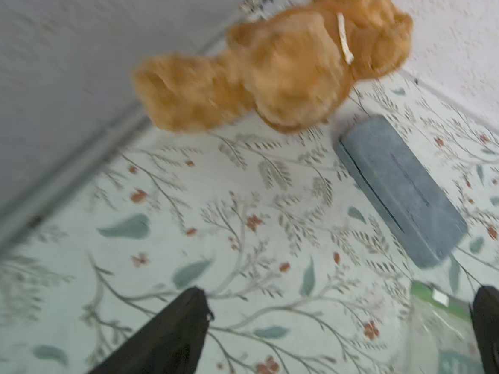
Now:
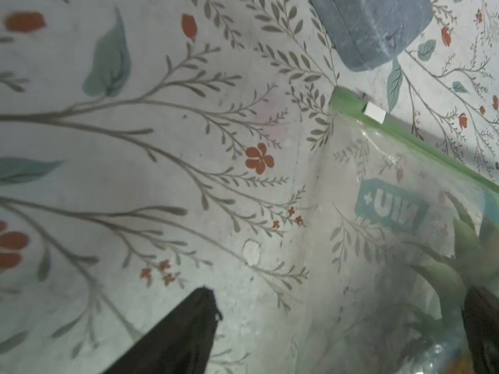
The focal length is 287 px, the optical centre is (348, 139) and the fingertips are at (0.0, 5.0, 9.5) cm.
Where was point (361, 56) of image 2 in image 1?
[423, 261]
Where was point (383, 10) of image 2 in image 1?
[431, 235]
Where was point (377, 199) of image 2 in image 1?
[455, 368]
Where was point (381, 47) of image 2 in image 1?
[433, 256]
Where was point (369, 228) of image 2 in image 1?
out of view
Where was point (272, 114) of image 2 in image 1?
[376, 301]
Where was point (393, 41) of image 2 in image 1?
[441, 251]
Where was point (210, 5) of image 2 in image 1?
[344, 245]
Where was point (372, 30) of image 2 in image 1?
[426, 248]
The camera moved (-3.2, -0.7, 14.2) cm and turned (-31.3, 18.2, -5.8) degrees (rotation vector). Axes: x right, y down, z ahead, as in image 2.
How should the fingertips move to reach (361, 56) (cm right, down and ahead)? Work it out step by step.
Same point in image 1: (423, 261)
Lens distortion: small, but non-square pixels can throw off triangulation
Depth by eye ≈ 16.4 cm
Right of the camera ≈ 0.8 cm
Down from the camera ≈ -4.4 cm
From the fingertips = (right, down, depth) - fingertips = (0.8, -4.4, 16.4) - (0.0, 5.0, 9.5) = (0.8, -9.4, 6.9) cm
Between the fingers? no
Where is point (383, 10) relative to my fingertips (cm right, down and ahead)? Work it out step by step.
Same point in image 1: (431, 235)
Lens distortion: small, but non-square pixels can throw off triangulation
Depth by eye ≈ 15.5 cm
Right of the camera ≈ 1.9 cm
Down from the camera ≈ -6.5 cm
From the fingertips = (right, down, depth) - fingertips = (1.9, -6.5, 15.5) - (0.0, 5.0, 9.5) = (1.9, -11.5, 6.0) cm
Between the fingers? no
